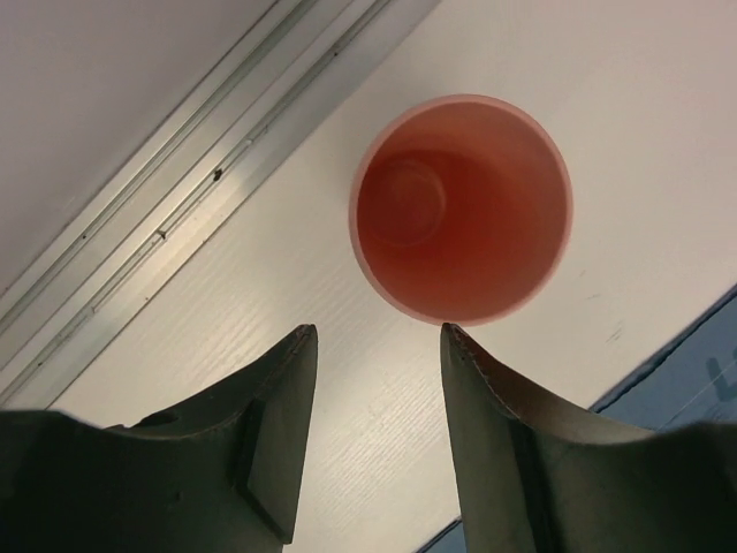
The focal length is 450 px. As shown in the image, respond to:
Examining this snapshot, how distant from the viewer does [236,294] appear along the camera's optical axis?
291 millimetres

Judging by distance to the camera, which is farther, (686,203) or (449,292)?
(686,203)

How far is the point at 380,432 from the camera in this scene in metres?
0.322

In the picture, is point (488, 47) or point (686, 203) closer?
point (488, 47)

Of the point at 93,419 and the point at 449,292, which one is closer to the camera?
the point at 449,292

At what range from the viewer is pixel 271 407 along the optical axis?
89mm

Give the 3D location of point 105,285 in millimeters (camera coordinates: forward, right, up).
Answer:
(284, -171, -5)

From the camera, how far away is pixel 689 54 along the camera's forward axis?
29.5 centimetres

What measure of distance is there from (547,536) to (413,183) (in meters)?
0.248

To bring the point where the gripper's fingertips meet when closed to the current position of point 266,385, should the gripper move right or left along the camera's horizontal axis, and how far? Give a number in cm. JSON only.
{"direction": "left", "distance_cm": 2.3}

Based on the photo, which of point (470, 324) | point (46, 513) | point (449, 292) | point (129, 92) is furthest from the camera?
point (129, 92)

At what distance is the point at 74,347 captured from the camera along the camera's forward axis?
28.9 centimetres

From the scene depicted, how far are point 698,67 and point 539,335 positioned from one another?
20.8 cm

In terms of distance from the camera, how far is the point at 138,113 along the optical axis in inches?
10.19

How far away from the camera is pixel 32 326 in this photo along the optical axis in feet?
0.941

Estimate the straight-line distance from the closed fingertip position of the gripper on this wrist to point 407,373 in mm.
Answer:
175

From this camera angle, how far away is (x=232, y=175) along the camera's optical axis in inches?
11.04

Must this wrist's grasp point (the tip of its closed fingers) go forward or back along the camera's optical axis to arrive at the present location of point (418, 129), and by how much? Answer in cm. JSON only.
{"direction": "forward", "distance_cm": 4.3}

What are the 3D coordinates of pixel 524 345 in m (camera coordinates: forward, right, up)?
(0.322, 0.108, -0.048)

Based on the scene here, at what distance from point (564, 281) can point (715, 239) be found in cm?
11.8

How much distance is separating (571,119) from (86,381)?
1.185 ft

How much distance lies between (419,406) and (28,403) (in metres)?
0.262

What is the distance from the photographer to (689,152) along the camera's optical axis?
0.308 meters

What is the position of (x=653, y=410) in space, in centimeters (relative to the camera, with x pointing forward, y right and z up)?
(34.3, 21.5, -10.3)

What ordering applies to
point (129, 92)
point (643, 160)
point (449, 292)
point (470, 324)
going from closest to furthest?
1. point (470, 324)
2. point (449, 292)
3. point (129, 92)
4. point (643, 160)

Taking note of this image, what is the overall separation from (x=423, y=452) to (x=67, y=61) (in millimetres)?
318

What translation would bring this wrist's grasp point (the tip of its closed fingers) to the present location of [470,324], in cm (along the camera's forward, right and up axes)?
(2.6, 3.6, 0.1)
